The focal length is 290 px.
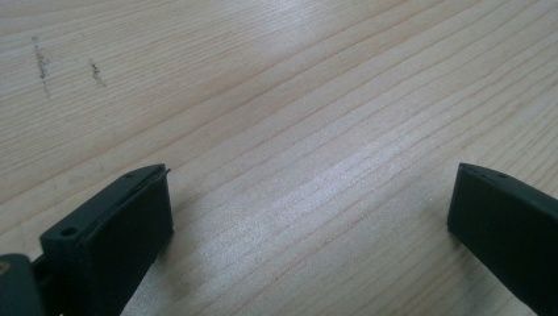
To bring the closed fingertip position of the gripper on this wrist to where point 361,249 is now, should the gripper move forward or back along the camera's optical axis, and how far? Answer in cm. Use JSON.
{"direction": "back", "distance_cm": 1.9}

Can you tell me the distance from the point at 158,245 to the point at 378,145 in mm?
84

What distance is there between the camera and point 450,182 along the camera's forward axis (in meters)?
0.10

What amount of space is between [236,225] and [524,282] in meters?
0.08

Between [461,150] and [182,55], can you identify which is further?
[182,55]

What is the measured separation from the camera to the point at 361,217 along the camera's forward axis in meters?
0.10

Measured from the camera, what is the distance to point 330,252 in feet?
0.31

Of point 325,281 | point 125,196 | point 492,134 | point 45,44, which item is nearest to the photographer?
point 125,196

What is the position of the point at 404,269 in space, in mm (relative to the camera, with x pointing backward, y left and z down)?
(-92, -40, 36)

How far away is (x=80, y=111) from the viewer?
119 mm

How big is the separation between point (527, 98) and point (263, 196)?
0.12 meters

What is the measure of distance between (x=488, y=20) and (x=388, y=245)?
12.7 cm

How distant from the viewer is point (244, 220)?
0.324 ft

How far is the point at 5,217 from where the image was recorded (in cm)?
9.9

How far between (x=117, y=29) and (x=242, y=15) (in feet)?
0.20

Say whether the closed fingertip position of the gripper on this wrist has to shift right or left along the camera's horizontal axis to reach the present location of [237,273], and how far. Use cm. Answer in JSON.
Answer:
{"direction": "left", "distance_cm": 2.3}

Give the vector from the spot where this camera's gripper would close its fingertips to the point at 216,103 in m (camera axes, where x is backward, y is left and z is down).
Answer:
(-0.006, 0.036, -0.030)

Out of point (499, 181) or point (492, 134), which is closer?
point (499, 181)

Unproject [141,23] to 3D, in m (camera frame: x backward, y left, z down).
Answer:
(-0.141, 0.069, -0.067)

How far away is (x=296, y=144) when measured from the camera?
11.1 centimetres

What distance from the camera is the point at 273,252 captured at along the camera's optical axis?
0.09 m

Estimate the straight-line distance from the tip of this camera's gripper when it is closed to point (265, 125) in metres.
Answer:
0.03

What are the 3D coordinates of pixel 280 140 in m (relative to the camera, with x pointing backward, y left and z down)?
(-0.112, -0.001, -0.007)

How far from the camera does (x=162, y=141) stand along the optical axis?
4.42 inches

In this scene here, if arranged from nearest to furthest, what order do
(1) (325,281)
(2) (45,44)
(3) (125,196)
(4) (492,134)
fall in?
1. (3) (125,196)
2. (1) (325,281)
3. (4) (492,134)
4. (2) (45,44)

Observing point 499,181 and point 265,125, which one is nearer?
point 499,181

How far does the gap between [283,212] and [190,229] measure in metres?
0.03
